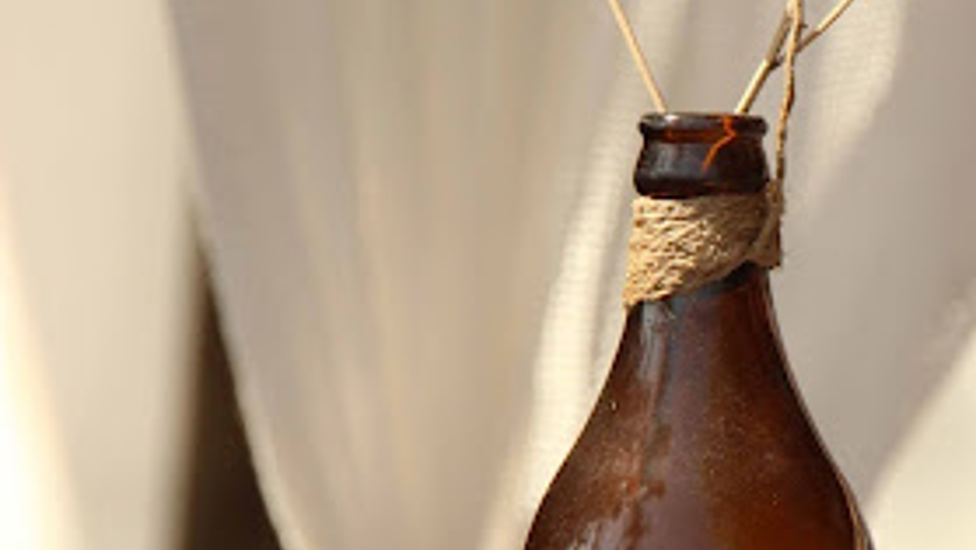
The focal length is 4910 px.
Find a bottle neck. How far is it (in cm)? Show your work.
Pixel: (701, 204)
Endpoints: (659, 299), (729, 117)
Span in pixels = √((729 - 659)² + (299 - 117)²) = 195 px
Real span ≈ 4.3 cm
Depth = focal length · real span / span in pixels = 4910 · 4.3 / 195 = 108.3 cm
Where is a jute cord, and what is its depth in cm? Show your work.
Pixel: (697, 243)
Endpoints: (627, 267), (778, 215)
Span in pixels = √((778 - 627)² + (267 - 215)²) = 160 px
Real span ≈ 3.5 cm
Depth = focal length · real span / span in pixels = 4910 · 3.5 / 160 = 107.4 cm
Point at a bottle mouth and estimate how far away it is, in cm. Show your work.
Pixel: (701, 155)
Endpoints: (638, 162), (764, 152)
Span in pixels = √((764 - 638)² + (162 - 152)²) = 126 px
Real span ≈ 2.8 cm
Depth = focal length · real span / span in pixels = 4910 · 2.8 / 126 = 109.1 cm
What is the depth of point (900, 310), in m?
1.437
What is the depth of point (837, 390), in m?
1.434
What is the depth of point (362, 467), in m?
1.404
